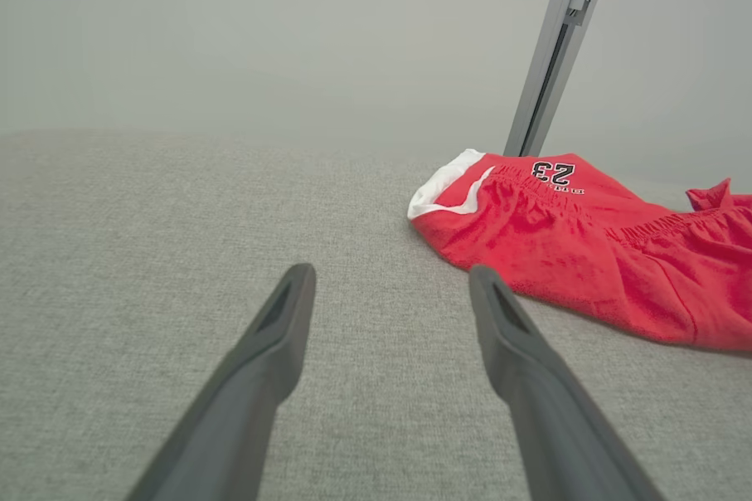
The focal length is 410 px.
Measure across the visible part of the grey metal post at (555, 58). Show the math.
Real size ≈ 6.5 cm
Endpoints: (534, 51), (572, 64)
Size in pixels = sqrt((572 - 534)^2 + (64 - 51)^2) = 40 px
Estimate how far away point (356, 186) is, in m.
0.32
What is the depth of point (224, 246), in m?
0.23
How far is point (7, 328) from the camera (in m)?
0.17
